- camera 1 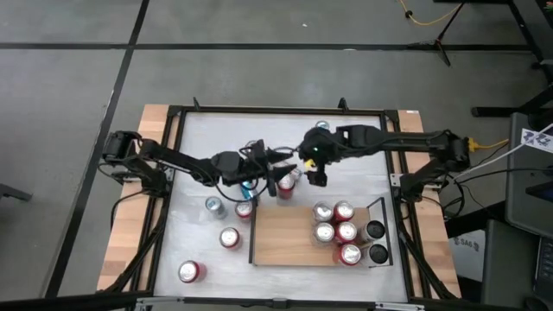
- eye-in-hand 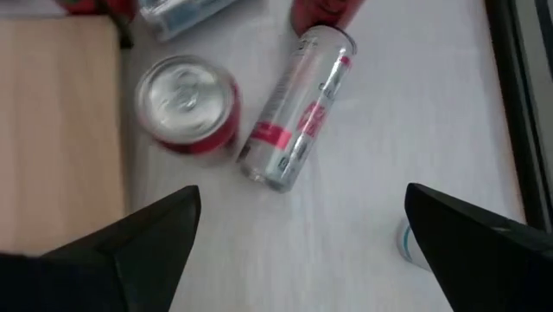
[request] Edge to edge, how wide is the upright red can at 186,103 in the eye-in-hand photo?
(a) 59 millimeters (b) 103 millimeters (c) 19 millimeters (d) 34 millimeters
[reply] a
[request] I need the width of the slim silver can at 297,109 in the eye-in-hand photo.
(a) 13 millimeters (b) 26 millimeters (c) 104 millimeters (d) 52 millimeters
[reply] d
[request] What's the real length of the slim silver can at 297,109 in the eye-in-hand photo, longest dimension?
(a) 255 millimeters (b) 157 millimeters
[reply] b
